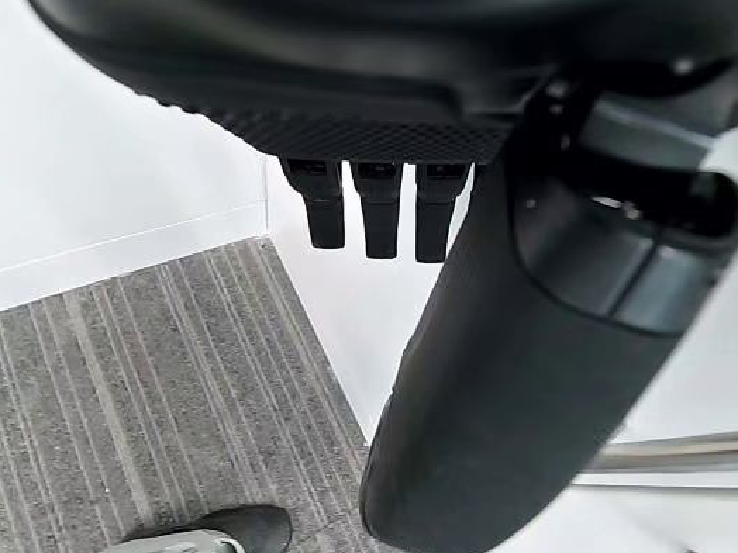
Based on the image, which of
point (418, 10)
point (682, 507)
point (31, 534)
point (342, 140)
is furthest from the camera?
point (31, 534)

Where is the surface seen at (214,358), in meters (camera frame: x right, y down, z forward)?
(-0.219, 0.117, 0.629)

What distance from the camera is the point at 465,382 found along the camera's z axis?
5.9 cm

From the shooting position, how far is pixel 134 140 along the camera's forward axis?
435 mm

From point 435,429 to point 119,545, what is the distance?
0.62 m

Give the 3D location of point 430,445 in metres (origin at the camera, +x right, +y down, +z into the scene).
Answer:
(0.010, 0.027, 0.067)

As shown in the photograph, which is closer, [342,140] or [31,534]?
[342,140]

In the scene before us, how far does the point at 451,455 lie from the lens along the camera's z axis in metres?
0.07

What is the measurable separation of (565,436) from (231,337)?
24.84 inches

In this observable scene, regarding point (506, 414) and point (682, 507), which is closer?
point (506, 414)

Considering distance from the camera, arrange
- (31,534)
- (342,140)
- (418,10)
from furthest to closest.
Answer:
(31,534) → (342,140) → (418,10)

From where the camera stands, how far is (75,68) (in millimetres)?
348

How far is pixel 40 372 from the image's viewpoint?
58.7 cm

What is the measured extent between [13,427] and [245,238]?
374mm

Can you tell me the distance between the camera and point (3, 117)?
360 millimetres

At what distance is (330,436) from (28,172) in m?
0.46

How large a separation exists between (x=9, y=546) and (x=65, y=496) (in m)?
0.07

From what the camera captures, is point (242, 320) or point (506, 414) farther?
point (242, 320)

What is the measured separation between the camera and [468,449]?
2.51 inches

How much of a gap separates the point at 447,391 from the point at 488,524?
0.104 feet

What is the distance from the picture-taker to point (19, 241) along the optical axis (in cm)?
49.8

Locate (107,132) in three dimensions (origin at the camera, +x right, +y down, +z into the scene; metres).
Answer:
(-0.236, -0.131, 0.414)

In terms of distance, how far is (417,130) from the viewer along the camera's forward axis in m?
0.07
